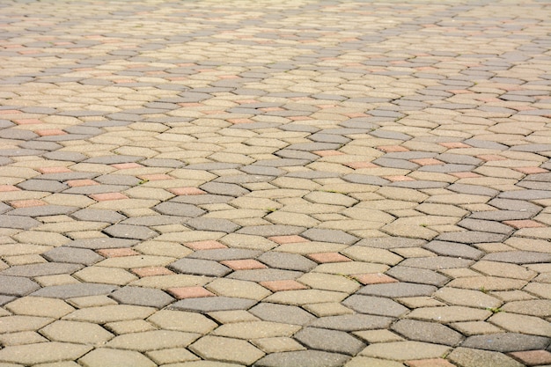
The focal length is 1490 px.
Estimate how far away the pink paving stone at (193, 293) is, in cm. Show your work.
Edges: (166, 290), (214, 294)
True span ≈ 20.3 cm
Span in pixels = √((214 - 166)² + (294 - 290)²) = 48 px
Distance from the camera = focal length × true span / span in pixels = 1490 × 20.3 / 48 = 630.1 cm
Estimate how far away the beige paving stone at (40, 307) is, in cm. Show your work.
Edges: (6, 304), (73, 311)
True span ≈ 26.8 cm
Span in pixels = √((73 - 6)² + (311 - 304)²) = 67 px
Distance from the camera = focal length × true span / span in pixels = 1490 × 26.8 / 67 = 596.0 cm
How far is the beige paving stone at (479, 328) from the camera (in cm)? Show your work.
Edges: (449, 324), (503, 331)
True span ≈ 20.9 cm
Span in pixels = √((503 - 449)² + (331 - 324)²) = 54 px
Distance from the camera = focal length × true span / span in pixels = 1490 × 20.9 / 54 = 576.7 cm
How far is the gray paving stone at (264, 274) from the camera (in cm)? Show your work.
Edges: (226, 277), (300, 272)
True span ≈ 32.6 cm
Span in pixels = √((300 - 226)² + (277 - 272)²) = 74 px
Distance from the camera = focal length × true span / span in pixels = 1490 × 32.6 / 74 = 656.4 cm
